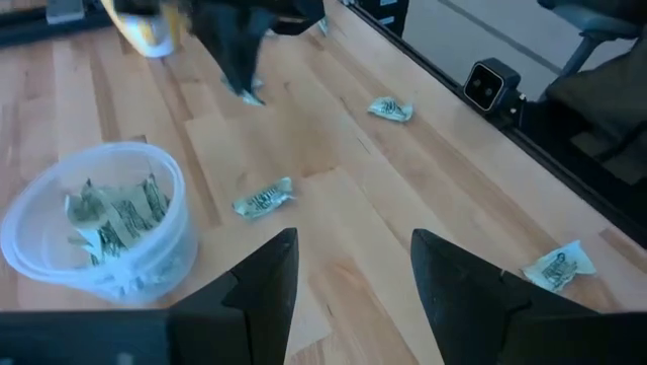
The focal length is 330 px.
**How far must the jaws travel forward to reach the level of the packet at (251, 97) in inches? A rough figure will do. Use a full sentence.**
Counting only the direction the gripper points, the packet at (251, 97) is ahead of the jaw tips by 9 inches.

**What's the lateral misalignment of the packet at (251, 97) relative to the jaws in inches? A rough figure will do. Use a full sentence.**
For the fingers to line up with the packet at (251, 97), the hand should shift 3 inches to the left.

